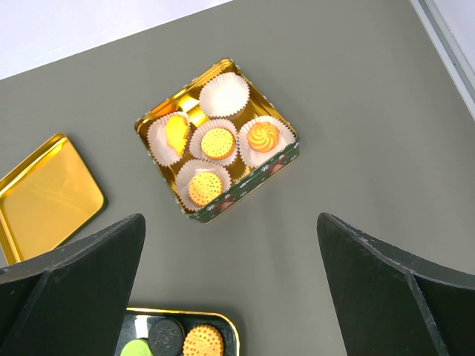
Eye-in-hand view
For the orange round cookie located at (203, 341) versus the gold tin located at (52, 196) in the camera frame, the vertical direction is down.
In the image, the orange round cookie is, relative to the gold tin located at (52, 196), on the right.
